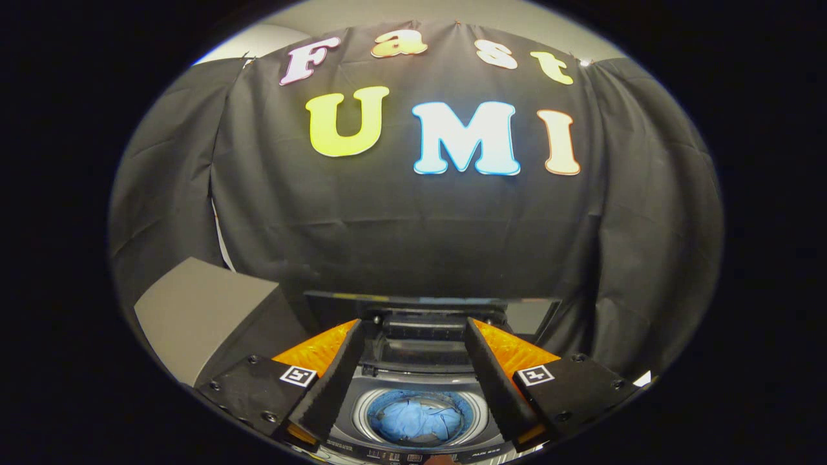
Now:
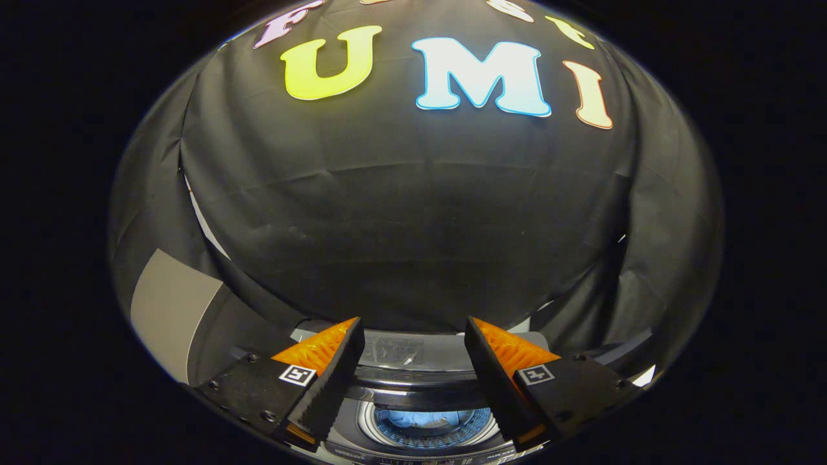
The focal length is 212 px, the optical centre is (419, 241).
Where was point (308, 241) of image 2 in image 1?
[319, 278]
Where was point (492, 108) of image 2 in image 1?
[472, 171]
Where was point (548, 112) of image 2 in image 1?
[517, 170]
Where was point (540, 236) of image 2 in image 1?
[518, 276]
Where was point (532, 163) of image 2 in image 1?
[506, 215]
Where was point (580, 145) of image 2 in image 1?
[549, 194]
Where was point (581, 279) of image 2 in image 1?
[565, 313]
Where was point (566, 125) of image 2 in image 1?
[535, 178]
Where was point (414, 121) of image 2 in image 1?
[412, 182]
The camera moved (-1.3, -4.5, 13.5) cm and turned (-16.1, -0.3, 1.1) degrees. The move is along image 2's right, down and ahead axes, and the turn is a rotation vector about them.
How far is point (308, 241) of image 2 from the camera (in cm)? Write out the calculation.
Match in image 1: (319, 278)
Lens distortion: too large to triangulate
Depth ~ 66.8 cm
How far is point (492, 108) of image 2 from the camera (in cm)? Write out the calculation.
Match in image 1: (472, 171)
Lens distortion: too large to triangulate
Depth ~ 40.8 cm
